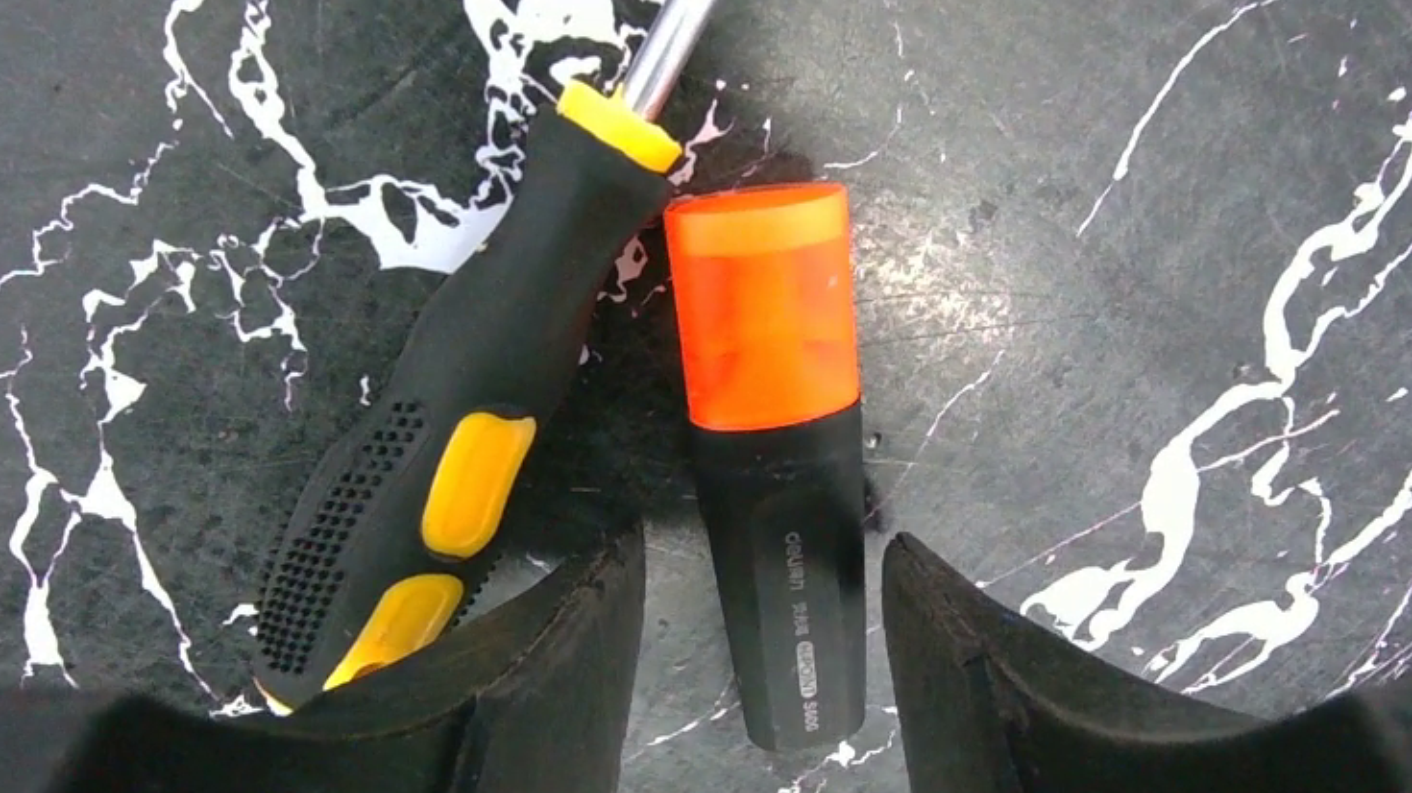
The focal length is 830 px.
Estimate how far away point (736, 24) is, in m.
0.12
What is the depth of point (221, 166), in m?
0.12
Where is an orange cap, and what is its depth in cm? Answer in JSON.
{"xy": [755, 239], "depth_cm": 11.0}
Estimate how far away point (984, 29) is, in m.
0.12
